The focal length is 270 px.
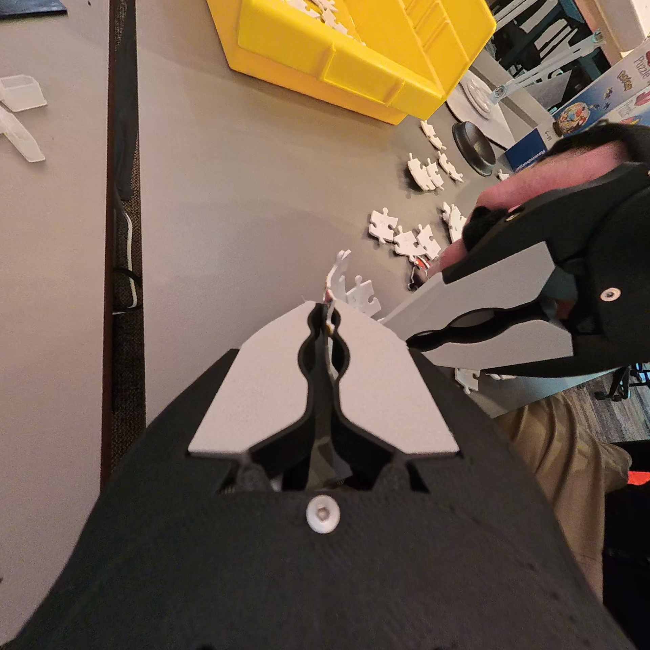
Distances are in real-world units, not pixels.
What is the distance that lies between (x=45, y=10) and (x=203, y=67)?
0.080 meters

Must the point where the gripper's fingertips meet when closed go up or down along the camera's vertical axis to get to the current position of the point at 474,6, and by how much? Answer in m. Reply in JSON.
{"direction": "up", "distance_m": 0.263}

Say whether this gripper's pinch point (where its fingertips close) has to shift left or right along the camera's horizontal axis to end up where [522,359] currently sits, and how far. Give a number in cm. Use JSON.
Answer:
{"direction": "right", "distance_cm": 10.1}

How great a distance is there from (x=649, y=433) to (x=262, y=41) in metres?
4.035

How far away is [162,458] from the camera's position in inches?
2.43

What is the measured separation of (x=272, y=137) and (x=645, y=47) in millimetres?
512

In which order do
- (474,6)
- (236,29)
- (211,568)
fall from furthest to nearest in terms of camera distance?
(474,6), (236,29), (211,568)

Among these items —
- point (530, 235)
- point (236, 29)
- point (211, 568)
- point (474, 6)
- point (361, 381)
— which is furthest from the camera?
point (474, 6)

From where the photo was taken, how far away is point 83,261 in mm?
129

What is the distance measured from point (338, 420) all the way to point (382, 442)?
0.041 ft

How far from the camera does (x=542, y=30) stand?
1.854m

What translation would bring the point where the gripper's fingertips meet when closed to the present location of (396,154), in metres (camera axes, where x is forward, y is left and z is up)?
(0.143, -0.075, 0.168)

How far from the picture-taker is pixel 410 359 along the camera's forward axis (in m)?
0.090

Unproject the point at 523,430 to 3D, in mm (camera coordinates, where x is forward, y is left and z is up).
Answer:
(335, -244, -130)

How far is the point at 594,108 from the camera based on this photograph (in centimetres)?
39.0

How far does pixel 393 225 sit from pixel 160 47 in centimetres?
20.0

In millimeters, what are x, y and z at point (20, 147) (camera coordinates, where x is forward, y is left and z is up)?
(125, 140, 82)

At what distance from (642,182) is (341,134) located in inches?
8.52

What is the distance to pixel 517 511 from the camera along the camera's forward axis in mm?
53

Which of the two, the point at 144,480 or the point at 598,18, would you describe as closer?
the point at 144,480

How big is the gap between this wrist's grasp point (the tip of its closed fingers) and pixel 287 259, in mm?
52

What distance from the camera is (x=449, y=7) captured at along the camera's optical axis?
247 mm

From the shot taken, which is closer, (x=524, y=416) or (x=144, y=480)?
(x=144, y=480)

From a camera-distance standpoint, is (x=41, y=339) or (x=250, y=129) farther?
(x=250, y=129)

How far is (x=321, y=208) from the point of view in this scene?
0.674 feet

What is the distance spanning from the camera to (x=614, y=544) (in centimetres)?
26.5

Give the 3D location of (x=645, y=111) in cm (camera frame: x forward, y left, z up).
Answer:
(41.4, -48.7, 32.4)
